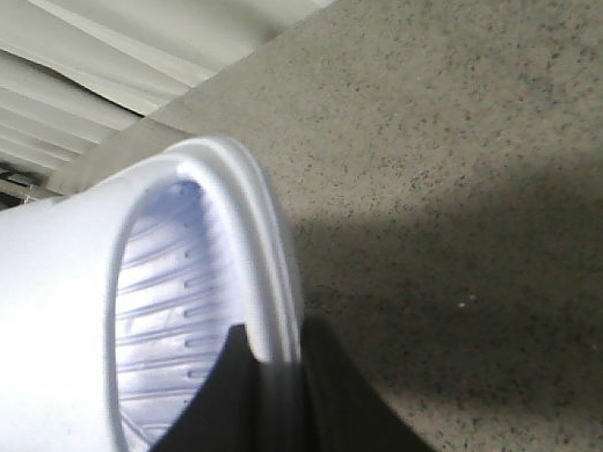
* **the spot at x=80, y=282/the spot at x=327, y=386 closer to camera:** The spot at x=327, y=386.
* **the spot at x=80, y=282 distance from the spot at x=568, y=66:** 24.8 cm.
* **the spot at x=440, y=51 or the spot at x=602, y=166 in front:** The spot at x=602, y=166.
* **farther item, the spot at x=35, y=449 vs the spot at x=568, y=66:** The spot at x=568, y=66.
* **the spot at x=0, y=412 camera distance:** 13.4 cm.
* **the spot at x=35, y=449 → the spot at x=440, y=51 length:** 31.5 cm.
